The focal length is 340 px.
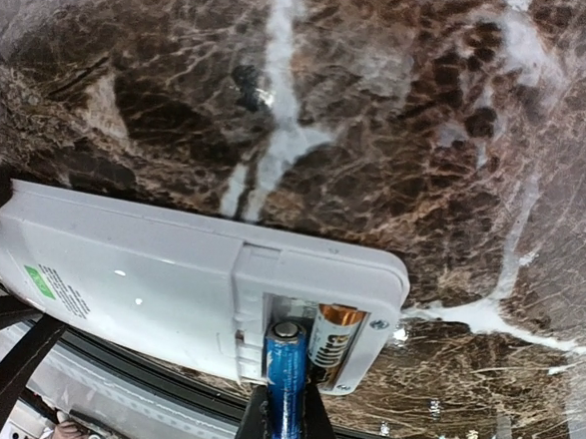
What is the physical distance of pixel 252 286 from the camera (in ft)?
0.207

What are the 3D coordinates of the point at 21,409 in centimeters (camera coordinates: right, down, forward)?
(-68.6, 48.1, 58.1)

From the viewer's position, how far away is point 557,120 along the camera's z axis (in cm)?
4.6

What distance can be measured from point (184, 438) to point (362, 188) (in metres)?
0.305

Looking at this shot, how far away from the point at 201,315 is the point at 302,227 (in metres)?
0.030

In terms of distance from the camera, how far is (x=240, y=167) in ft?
0.215

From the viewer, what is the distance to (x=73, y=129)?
0.218 ft

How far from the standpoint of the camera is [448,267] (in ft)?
0.235

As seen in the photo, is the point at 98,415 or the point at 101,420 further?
the point at 101,420

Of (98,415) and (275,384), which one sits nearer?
(275,384)

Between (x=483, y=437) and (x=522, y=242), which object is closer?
(x=522, y=242)

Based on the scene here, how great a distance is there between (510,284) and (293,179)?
0.059 m

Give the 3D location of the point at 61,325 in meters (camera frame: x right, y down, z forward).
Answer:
(-0.087, 0.040, 0.104)

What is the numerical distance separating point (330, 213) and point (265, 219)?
0.047 ft

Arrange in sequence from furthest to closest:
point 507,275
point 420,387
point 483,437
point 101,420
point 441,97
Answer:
point 101,420
point 483,437
point 420,387
point 507,275
point 441,97

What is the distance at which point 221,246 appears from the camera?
2.56 inches

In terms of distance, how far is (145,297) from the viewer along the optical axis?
0.235 feet

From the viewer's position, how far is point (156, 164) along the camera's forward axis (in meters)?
0.069

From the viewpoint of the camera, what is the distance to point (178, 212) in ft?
0.234

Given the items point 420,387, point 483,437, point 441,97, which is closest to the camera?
point 441,97

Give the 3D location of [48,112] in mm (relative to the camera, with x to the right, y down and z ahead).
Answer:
(-58, -26, 65)

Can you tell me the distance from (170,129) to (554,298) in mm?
102

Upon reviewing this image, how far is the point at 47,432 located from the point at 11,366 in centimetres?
86.7
